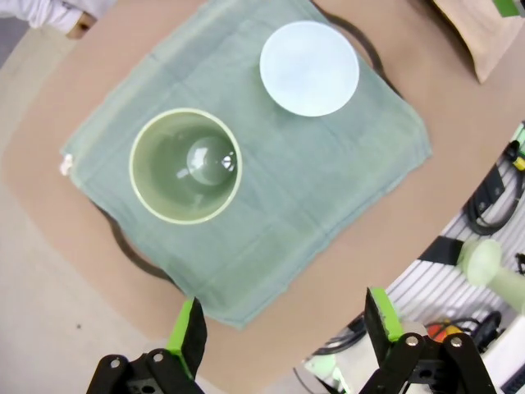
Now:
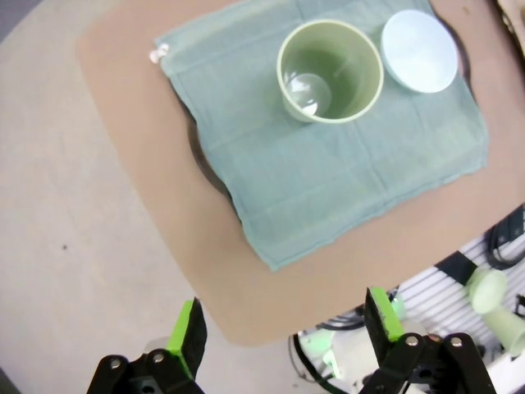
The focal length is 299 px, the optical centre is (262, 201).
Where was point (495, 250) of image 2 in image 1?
[478, 219]
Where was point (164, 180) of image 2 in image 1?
[114, 277]
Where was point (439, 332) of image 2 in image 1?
[445, 313]
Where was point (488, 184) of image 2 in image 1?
[441, 170]
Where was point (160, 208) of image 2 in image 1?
[121, 302]
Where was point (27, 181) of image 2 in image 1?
[24, 276]
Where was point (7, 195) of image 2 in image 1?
[11, 294]
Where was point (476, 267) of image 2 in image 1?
[462, 243]
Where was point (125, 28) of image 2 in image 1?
[33, 147]
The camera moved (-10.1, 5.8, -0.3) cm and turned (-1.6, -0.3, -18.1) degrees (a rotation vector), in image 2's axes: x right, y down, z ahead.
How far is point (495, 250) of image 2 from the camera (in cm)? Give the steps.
Same point in image 1: (478, 219)
Lens distortion: too large to triangulate
Depth by eye ~ 56.3 cm
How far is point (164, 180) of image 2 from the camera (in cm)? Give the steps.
Same point in image 1: (114, 277)
Lens distortion: too large to triangulate
Depth by eye ~ 40.0 cm
